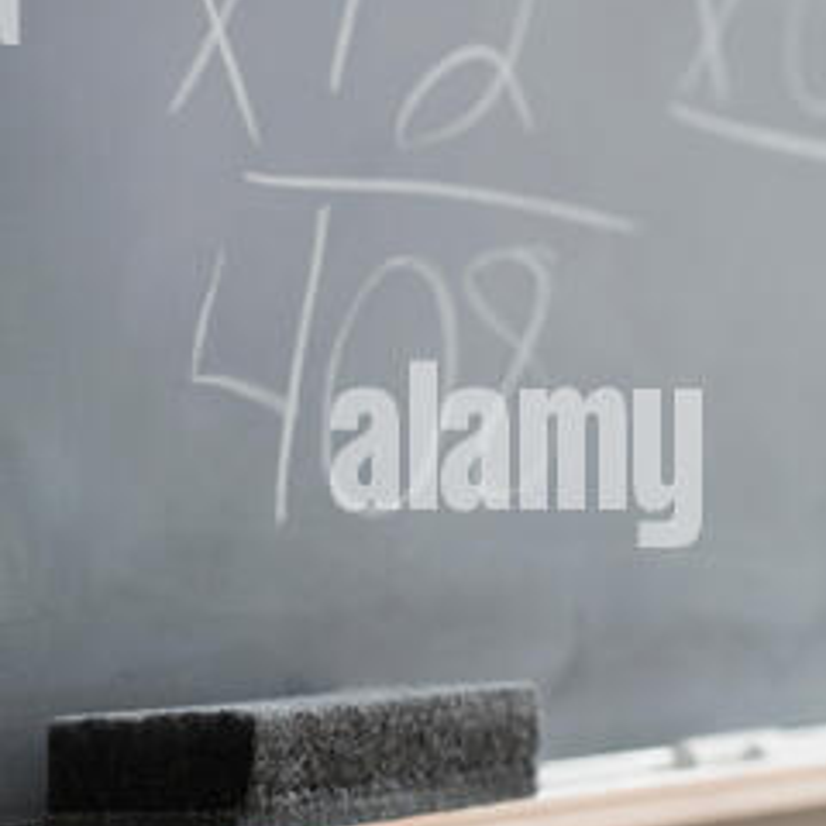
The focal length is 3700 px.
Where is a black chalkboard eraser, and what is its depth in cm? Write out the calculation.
Position in the image: (287, 762)
Endpoints: (49, 786), (538, 738)
Span in pixels = √((538 − 49)² + (786 − 738)²) = 491 px
True span ≈ 11.5 cm
Depth = focal length × true span / span in pixels = 3700 × 11.5 / 491 = 86.7 cm
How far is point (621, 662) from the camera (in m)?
0.972
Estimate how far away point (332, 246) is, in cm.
91.1
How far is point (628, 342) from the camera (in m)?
0.968
